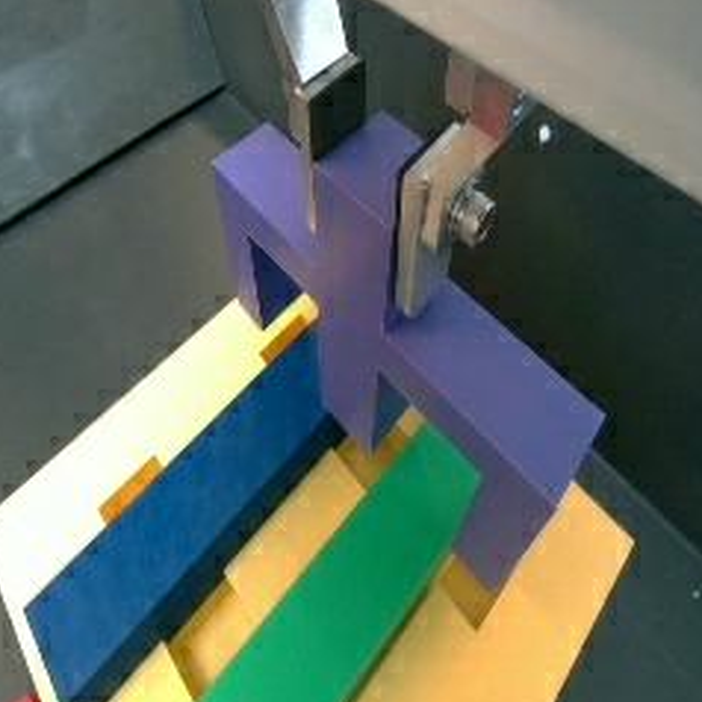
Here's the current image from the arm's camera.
which nearer pixel x=467, y=697 vs pixel x=588, y=107: pixel x=588, y=107
pixel x=308, y=614 or pixel x=36, y=187 farther away: pixel x=36, y=187
range pixel x=561, y=579 to pixel x=308, y=614 (cm): 12.0
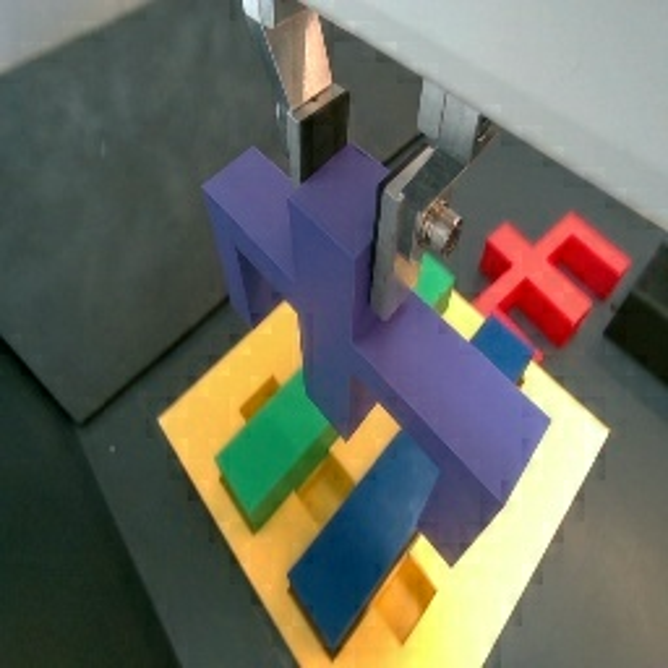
which nearer pixel x=160, y=241 vs pixel x=390, y=290: pixel x=390, y=290
pixel x=306, y=165 or pixel x=371, y=559 farther away: pixel x=371, y=559
range pixel x=40, y=431 to pixel x=371, y=559 (cm): 25.7
